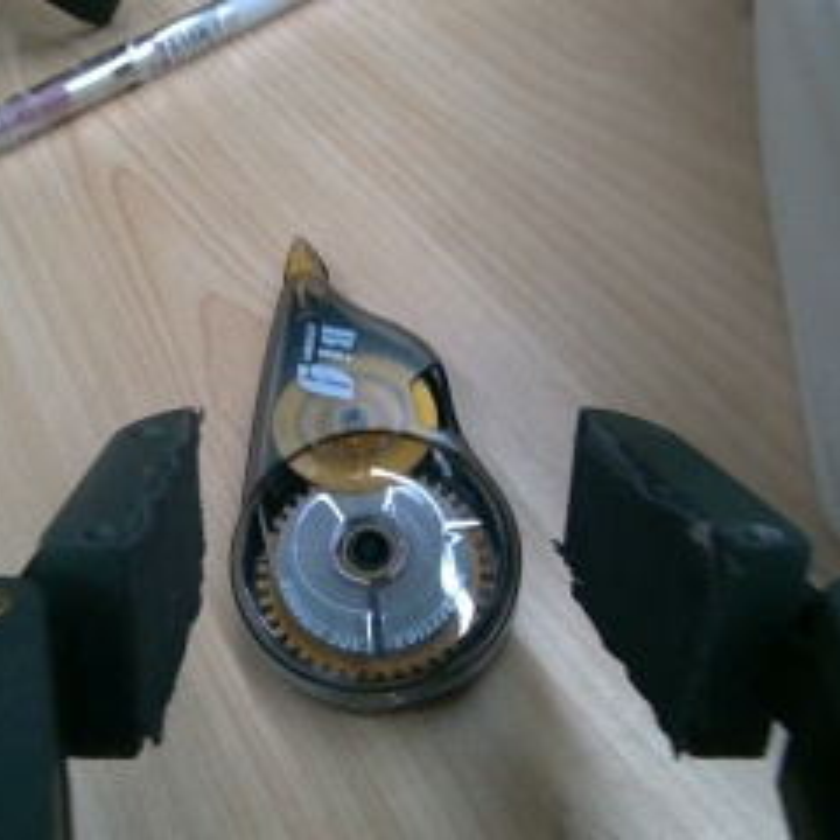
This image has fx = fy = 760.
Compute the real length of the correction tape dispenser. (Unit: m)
approx. 0.069 metres
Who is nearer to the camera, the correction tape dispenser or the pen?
the correction tape dispenser
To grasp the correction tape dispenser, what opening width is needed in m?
approx. 0.046 metres
